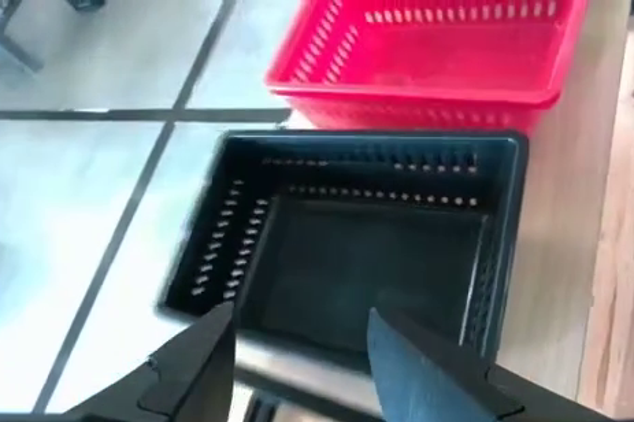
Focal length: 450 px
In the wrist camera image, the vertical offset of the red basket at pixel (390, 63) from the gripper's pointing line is 7.3 cm up.
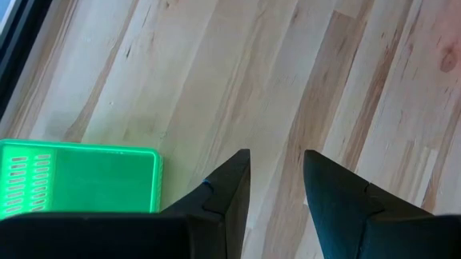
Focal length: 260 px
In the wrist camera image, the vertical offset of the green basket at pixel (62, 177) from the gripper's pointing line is 11.1 cm down.
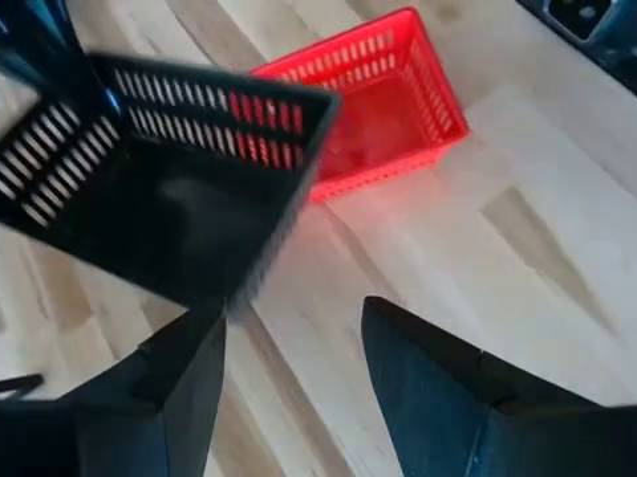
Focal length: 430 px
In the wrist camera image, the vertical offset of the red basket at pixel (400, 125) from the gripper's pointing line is 2.6 cm up.
